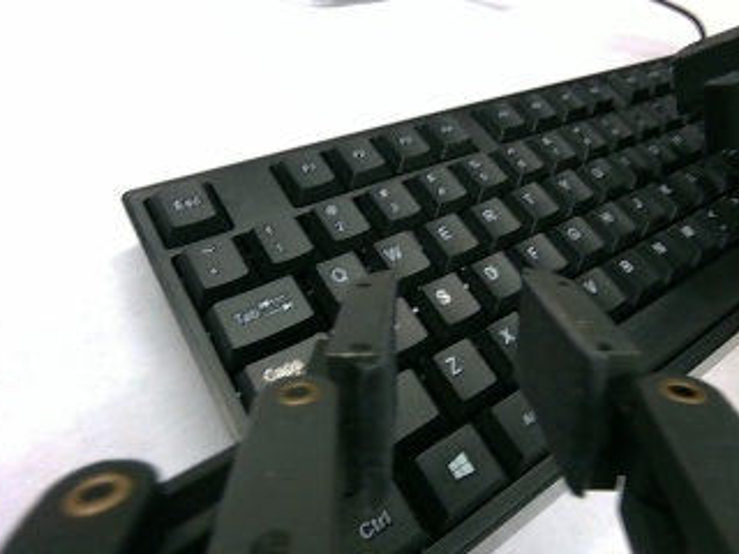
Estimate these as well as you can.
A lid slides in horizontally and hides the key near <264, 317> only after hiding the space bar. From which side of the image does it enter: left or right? Right.
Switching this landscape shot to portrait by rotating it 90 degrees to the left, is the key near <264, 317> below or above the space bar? Below.
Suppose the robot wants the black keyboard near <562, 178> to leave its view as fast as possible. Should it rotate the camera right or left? Left.
